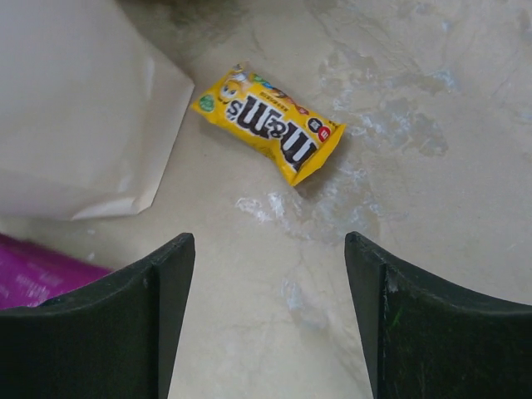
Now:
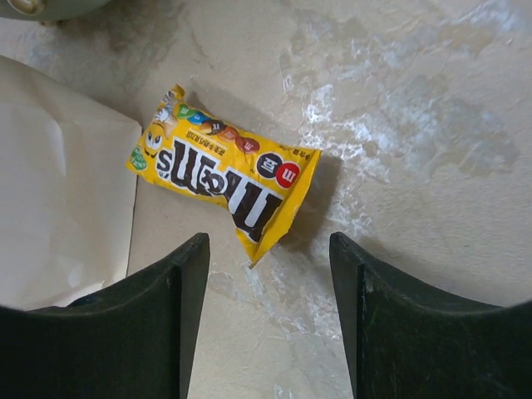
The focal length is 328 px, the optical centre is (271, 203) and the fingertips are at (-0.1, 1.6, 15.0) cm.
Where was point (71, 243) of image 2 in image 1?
[133, 153]
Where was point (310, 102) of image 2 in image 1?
[336, 97]
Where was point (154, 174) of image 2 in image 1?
[221, 116]
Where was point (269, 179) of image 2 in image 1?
[314, 133]
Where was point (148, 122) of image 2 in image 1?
[211, 81]
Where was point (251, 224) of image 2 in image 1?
[296, 159]
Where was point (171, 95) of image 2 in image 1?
[239, 67]
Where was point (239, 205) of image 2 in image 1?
[292, 145]
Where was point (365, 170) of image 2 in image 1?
[365, 143]
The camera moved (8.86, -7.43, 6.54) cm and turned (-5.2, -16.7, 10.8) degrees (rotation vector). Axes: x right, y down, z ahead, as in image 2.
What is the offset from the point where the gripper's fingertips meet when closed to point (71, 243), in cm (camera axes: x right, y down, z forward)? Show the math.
Same point in image 1: (133, 153)
Lens distortion: small
Corrected for the turn = (133, 153) rotated by (5.2, 16.7, -10.8) degrees = (225, 144)
Shift in x = 225 - 71 = 154 px
Pixels from centre = 225 - 271 = -46 px
Depth = (focal length × move right - pixels from centre × move ahead) / shift = (328 × 8.86 - (-46) × 6.54) / 154 = (2906.08 - (-300.84)) / 154 = 3206.92 / 154 = 20.8 cm
Right of the camera ≈ -12.9 cm
Down from the camera ≈ 2.5 cm
Offset = (right, down, depth) - fingertips = (-12.9, 2.5, 20.8) - (-0.1, 1.6, 15.0) = (-12.8, 0.9, 5.8) cm
Would closing now pinch that exact spot? no
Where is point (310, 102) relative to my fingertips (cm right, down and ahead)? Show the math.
Same point in image 1: (336, 97)
Lens distortion: small
Corrected for the turn = (336, 97) rotated by (5.2, 16.7, -10.8) degrees = (421, 28)
Shift in x = 421 - 310 = 111 px
Pixels from centre = 421 - 271 = 150 px
Depth = (focal length × move right - pixels from centre × move ahead) / shift = (328 × 8.86 - 150 × 6.54) / 111 = (2906.08 - 981) / 111 = 1925.08 / 111 = 17.3 cm
Right of the camera = (x - centre x) × depth / focal length = (310 - 271) × 17.3 / 328 = 2.1 cm
Down from the camera = (y - centre y) × depth / focal length = (102 - 203) × 17.3 / 328 = -5.3 cm
Offset = (right, down, depth) - fingertips = (2.1, -5.3, 17.3) - (-0.1, 1.6, 15.0) = (2.2, -6.9, 2.3) cm
Would closing now pinch that exact spot? no
